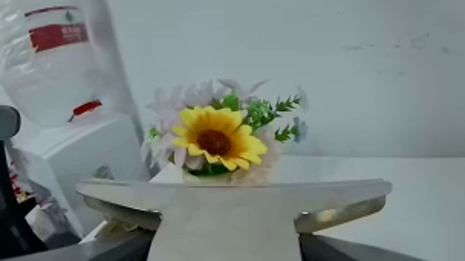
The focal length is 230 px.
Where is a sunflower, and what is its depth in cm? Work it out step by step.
Pixel: (216, 136)
Edge pixels: (181, 120), (263, 152)
Size in the image = sqrt((263 - 181)^2 + (152 - 120)^2) = 88 px
True size: about 8.7 cm
Depth = focal length * true size / size in the image = 230 * 8.7 / 88 = 22.7 cm
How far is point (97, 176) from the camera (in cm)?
55.1
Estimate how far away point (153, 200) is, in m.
0.101
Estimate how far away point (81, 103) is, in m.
0.564
